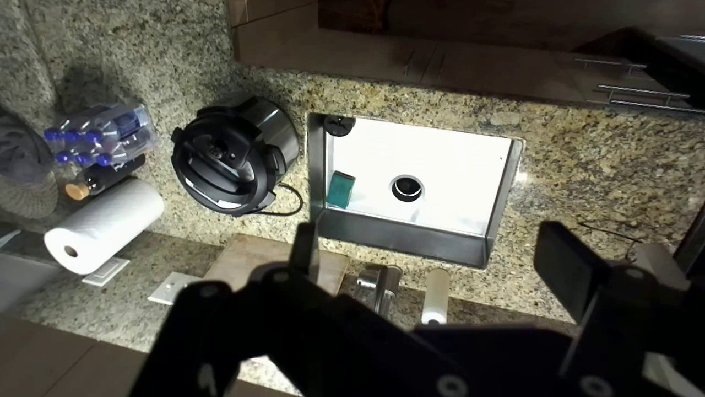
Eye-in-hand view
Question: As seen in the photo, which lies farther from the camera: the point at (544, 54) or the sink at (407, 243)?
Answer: The point at (544, 54).

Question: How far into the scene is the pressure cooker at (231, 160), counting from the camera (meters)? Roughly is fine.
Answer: 0.8 metres.

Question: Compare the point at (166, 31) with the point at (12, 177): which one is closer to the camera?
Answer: The point at (166, 31).

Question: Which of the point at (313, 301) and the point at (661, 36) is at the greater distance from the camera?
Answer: The point at (661, 36).

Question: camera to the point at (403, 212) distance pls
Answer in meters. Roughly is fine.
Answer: 1.3 metres.

